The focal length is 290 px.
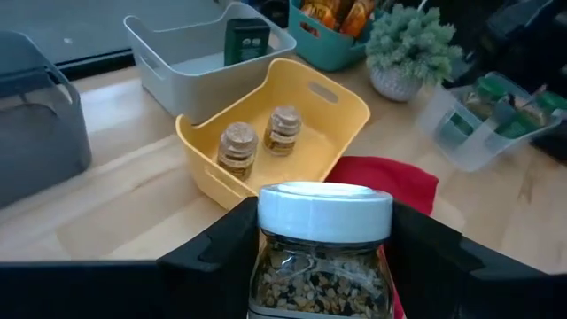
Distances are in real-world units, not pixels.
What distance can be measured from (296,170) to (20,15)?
48.2 cm

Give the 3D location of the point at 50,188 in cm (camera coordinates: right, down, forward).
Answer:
(-22.8, 2.5, 27.5)

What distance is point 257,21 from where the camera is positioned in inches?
16.18

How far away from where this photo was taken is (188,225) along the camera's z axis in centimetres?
28.5

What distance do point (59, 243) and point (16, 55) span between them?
0.699 ft

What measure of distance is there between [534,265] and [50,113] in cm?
60.7

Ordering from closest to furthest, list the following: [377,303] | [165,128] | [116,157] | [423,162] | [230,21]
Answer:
1. [377,303]
2. [116,157]
3. [165,128]
4. [230,21]
5. [423,162]

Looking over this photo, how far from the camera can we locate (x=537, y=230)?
15.73 inches

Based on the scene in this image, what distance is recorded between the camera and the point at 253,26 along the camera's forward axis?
0.399m

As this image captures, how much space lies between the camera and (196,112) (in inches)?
13.92

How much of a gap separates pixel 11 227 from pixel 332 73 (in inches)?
19.16

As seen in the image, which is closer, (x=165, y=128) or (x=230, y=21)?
(x=165, y=128)

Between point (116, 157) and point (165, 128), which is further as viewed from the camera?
point (165, 128)

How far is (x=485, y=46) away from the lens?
0.539m

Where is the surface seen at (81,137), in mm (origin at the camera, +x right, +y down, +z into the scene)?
(-195, -23, 270)

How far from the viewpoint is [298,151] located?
38.0 cm

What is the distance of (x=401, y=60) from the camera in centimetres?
45.7
